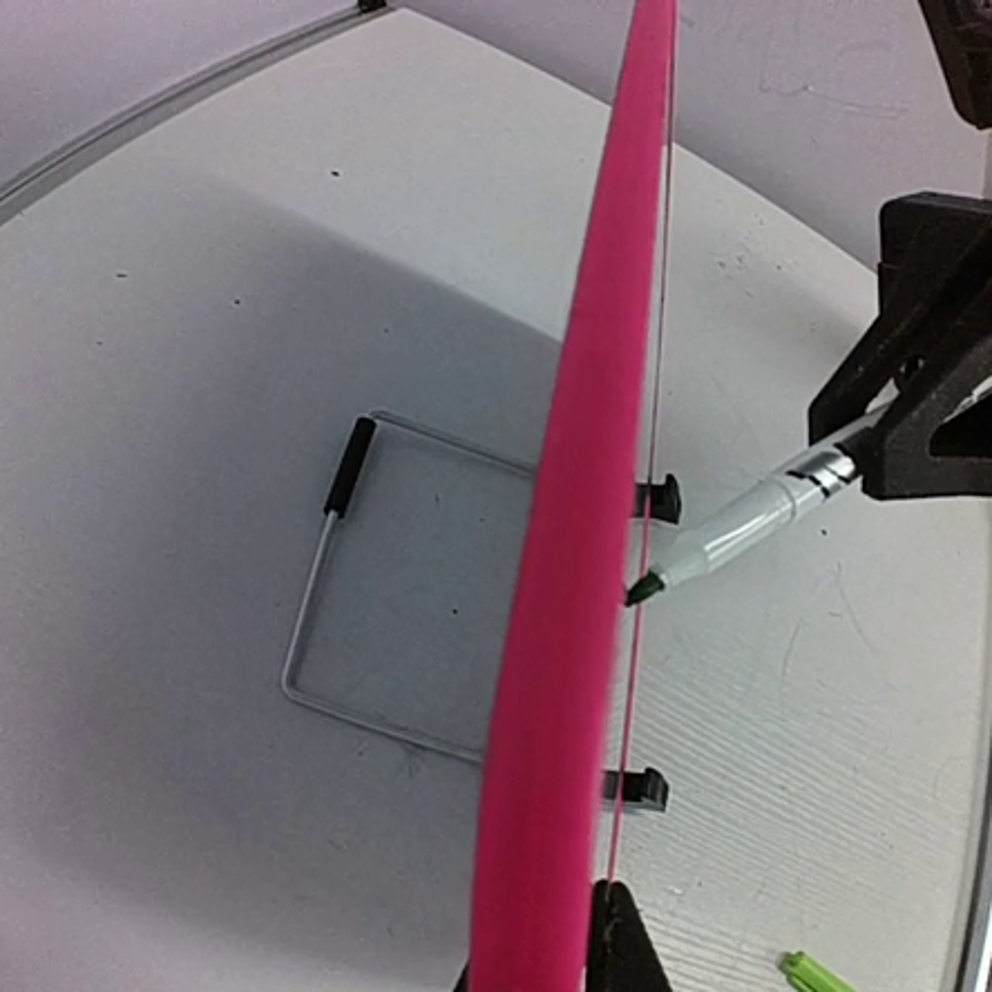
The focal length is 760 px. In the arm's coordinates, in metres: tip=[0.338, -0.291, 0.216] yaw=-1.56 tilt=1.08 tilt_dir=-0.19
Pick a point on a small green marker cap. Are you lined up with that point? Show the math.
Small green marker cap: at (803, 973)
Spot straight below the gripper: (382, 945)
Error right in the image: about 0.195 m
Error up in the image: about -0.013 m
Image right, in the arm's axes = (cos(yaw), sin(yaw)) = (cos(-1.56), sin(-1.56)) = (0.011, -1.000)
Image up, in the arm's axes = (-sin(yaw), cos(yaw)) = (1.000, 0.011)
Move = error right * image right + error up * image up = 0.195 * (0.011, -1.000) + (-0.013) * (1.000, 0.011) = (-0.011, -0.195) m
Target = tip + move = (0.338, -0.291) + (-0.011, -0.195) = (0.327, -0.486) m
Length of the move = sqrt((-0.011)^2 + (-0.195)^2) = 0.195 m
Lined up (within 0.02 m)? 0.195 >= 0.02, so no
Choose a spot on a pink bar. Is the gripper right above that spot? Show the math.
Pink bar: at (526, 910)
Spot straight below the gripper: (382, 945)
Error right in the image: about -0.020 m, ignoring height (the point only appears right of the landing spot because of the viewpoint)
Error up in the image: about -0.005 m, ignoring height (the point only appears above the landing spot because of the viewpoint)
Image right, in the arm's axes = (cos(yaw), sin(yaw)) = (cos(-1.56), sin(-1.56)) = (0.011, -1.000)
Image up, in the arm's axes = (-sin(yaw), cos(yaw)) = (1.000, 0.011)
Move = error right * image right + error up * image up = -0.020 * (0.011, -1.000) + (-0.005) * (1.000, 0.011) = (-0.005, 0.020) m
Target = tip + move = (0.338, -0.291) + (-0.005, 0.020) = (0.333, -0.271) m
Length of the move = sqrt((-0.005)^2 + 0.020^2) = 0.021 m
Lined up (within 0.02 m)? 0.021 >= 0.02, so no
